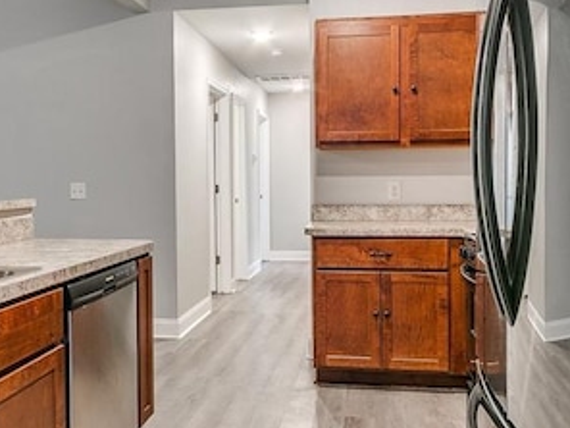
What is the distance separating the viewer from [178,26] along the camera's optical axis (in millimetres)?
4592

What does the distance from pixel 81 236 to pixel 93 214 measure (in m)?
0.18

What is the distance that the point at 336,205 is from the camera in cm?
409

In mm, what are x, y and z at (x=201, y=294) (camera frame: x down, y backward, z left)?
(648, -5197, 689)

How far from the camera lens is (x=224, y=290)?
6402 millimetres

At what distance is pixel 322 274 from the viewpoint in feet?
11.6

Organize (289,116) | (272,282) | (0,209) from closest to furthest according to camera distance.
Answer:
(0,209) < (272,282) < (289,116)

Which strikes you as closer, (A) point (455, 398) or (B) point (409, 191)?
(A) point (455, 398)

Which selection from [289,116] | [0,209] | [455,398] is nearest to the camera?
[0,209]

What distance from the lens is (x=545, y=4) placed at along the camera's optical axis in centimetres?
93

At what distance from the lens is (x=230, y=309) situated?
18.4 ft

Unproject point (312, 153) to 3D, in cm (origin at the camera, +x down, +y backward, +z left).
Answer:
(-39, -407, -17)

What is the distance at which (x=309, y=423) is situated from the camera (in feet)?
9.95

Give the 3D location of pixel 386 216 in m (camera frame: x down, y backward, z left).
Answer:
(0.02, -4.03, -0.63)

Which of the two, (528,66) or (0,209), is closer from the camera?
(528,66)

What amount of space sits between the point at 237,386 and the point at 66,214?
1998 mm

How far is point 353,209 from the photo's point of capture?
13.4 feet

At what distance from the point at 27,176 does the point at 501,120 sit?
4.23 meters

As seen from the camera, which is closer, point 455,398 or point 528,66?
point 528,66

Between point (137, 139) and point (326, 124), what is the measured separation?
4.94ft

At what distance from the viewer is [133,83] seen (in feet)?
14.9

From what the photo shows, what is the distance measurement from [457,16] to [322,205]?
1380mm

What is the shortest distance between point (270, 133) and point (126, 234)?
4.59m
